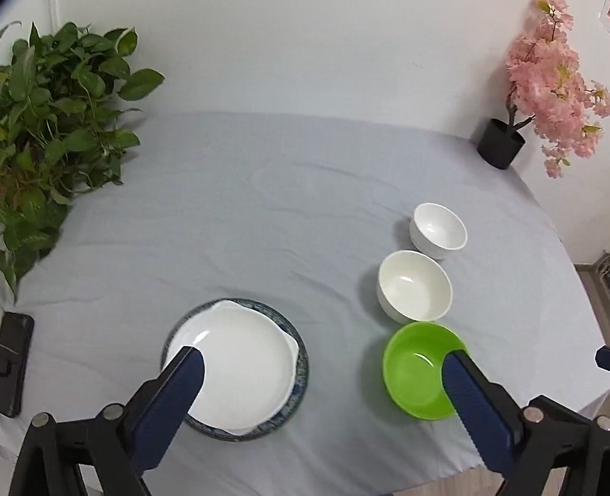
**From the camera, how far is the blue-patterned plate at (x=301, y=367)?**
Approx. 0.329 m

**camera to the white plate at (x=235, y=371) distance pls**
Approx. 0.324 m

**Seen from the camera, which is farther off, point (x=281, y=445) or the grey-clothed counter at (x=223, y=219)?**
The grey-clothed counter at (x=223, y=219)

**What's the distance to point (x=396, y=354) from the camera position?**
Approx. 0.342 m

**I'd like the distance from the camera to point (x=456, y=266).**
Approx. 0.459 m

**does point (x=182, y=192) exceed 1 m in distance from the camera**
Nope

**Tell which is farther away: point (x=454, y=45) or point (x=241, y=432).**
Point (x=454, y=45)

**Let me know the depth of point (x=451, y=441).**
Approx. 0.288 m

